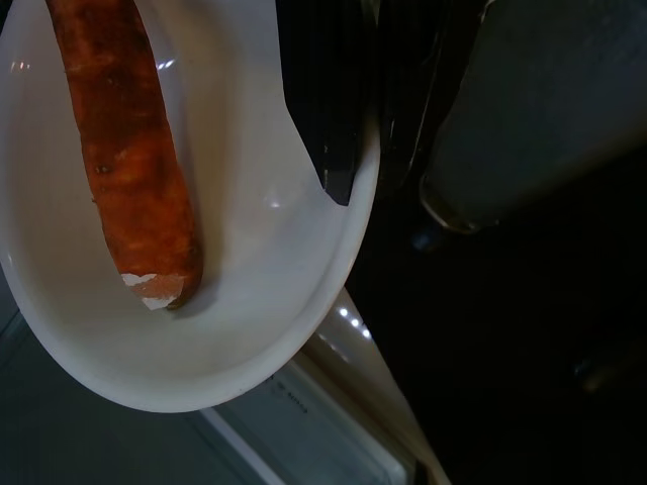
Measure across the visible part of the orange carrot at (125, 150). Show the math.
Actual size ≈ 2.8 cm
Endpoints: (84, 161), (172, 138)
Size in pixels = √((172 − 84)² + (161 − 138)²) = 91 px
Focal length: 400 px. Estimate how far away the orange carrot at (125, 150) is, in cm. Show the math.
Depth = focal length × actual size / size in pixels = 400 × 2.8 / 91 = 12.3 cm
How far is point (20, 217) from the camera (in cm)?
14.7
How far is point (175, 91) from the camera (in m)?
0.151
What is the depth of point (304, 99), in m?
0.069
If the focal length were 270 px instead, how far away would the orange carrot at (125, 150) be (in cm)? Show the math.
Depth = focal length × actual size / size in pixels = 270 × 2.8 / 91 = 8.3 cm
